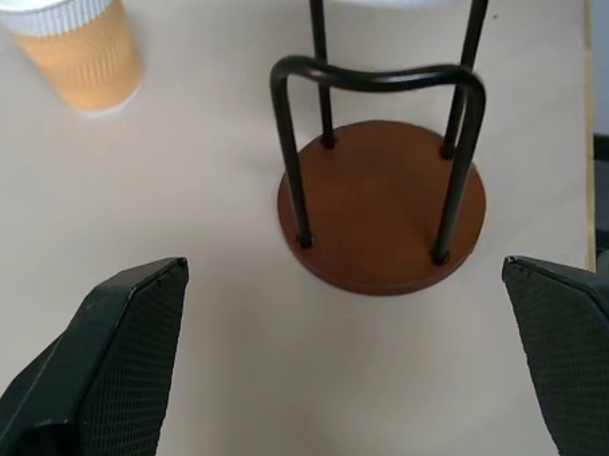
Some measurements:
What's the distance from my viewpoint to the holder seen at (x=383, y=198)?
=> 26.5 centimetres
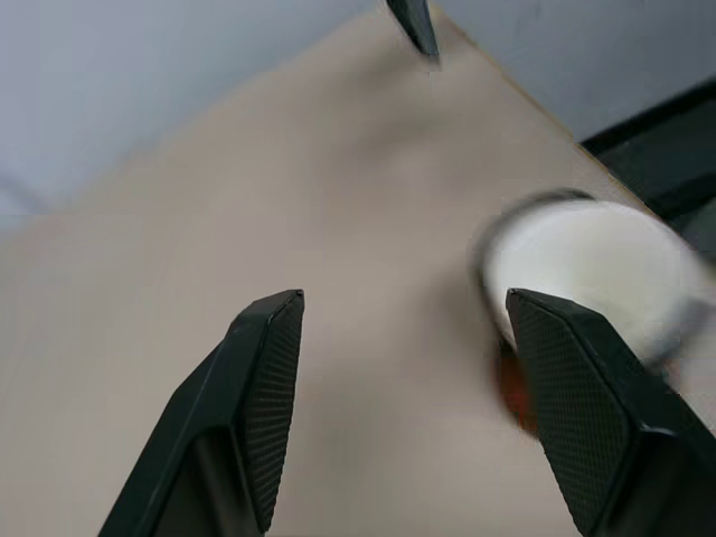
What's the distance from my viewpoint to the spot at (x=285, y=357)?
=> 8.3 centimetres
